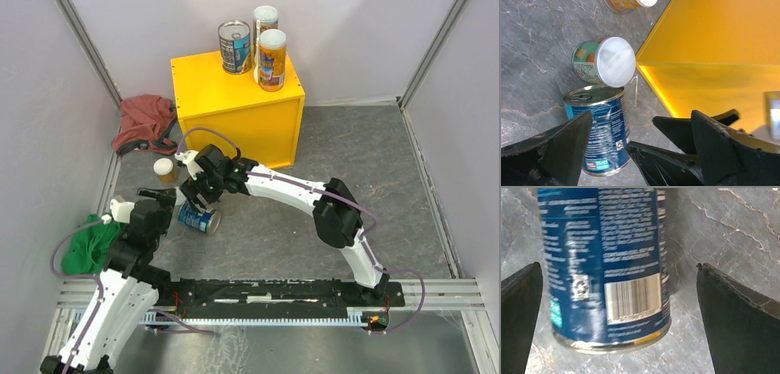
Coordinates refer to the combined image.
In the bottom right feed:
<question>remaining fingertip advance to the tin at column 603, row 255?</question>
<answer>Approximately 19 millimetres.</answer>
